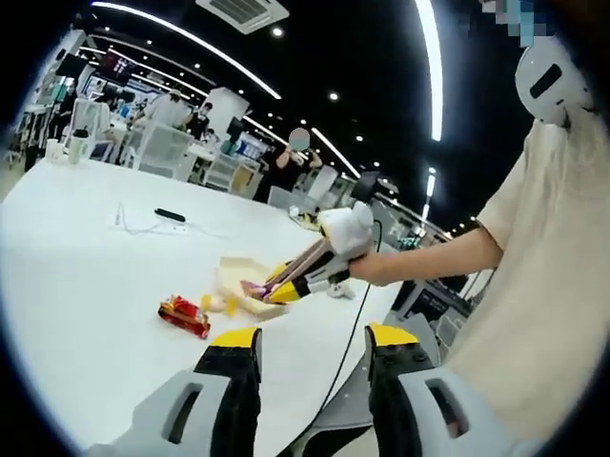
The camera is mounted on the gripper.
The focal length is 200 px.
Operator: Taking depth into account, what's the distance between the spot at pixel (316, 321) and the spot at pixel (212, 330), in centimeters?
Robot: Approximately 28.7 cm.
Operator: Taking depth into account, what's the distance between the spot at pixel (301, 343) and the spot at pixel (463, 118), in centimeters?
Robot: Approximately 313.2 cm.
Operator: Taking depth into account, what's the distance between the spot at pixel (141, 283) and the spot at pixel (155, 294), in centimeters?
Robot: Approximately 4.1 cm.
Operator: Quick one: the spot at pixel (141, 283) or the spot at pixel (470, 220), which is farther out from the camera?
Robot: The spot at pixel (470, 220).
Operator: How far from the camera would you say the spot at pixel (316, 321) is, in centimeters?
Robot: Approximately 50.3 cm.
Operator: Out of the spot at pixel (212, 330) and the spot at pixel (463, 118), which one is the farther away?
Robot: The spot at pixel (463, 118).
